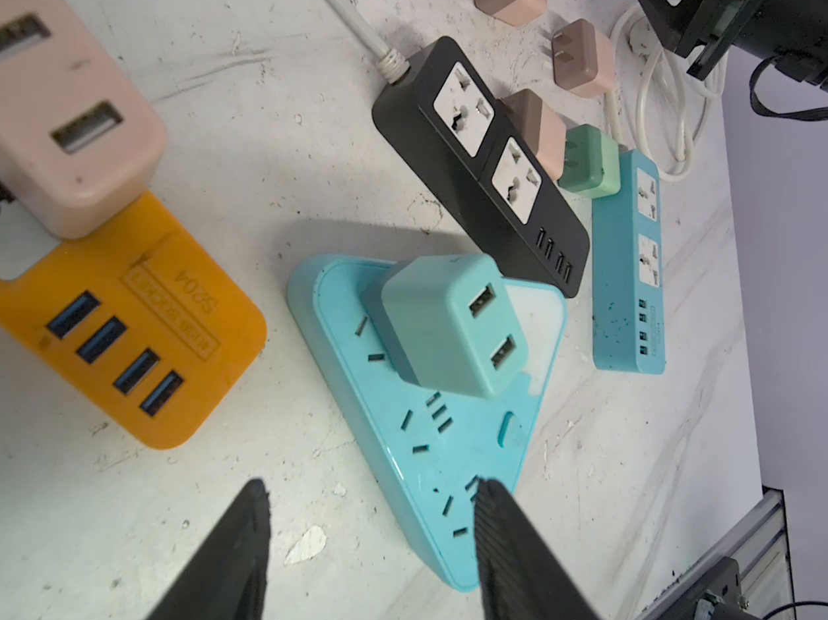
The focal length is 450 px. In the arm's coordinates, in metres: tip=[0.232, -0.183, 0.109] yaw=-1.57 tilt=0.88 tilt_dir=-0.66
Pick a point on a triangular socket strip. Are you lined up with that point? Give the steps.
Triangular socket strip: at (415, 432)
Spot straight below the gripper: (226, 438)
Error right in the image ≈ 0.066 m
Error up in the image ≈ -0.001 m
Image right, in the arm's axes = (cos(yaw), sin(yaw)) = (cos(-1.57), sin(-1.57)) = (0.001, -1.000)
Image up, in the arm's axes = (-sin(yaw), cos(yaw)) = (1.000, 0.001)
Move = error right × image right + error up × image up = 0.066 × (0.001, -1.000) + (-0.001) × (1.000, 0.001) = (-0.001, -0.066) m
New position = tip + move = (0.232, -0.183) + (-0.001, -0.066) = (0.231, -0.249) m
Distance to move = √((-0.001)² + (-0.066)²) = 0.066 m
Lined up (within 0.02 m)? 0.066 ≥ 0.02, so no
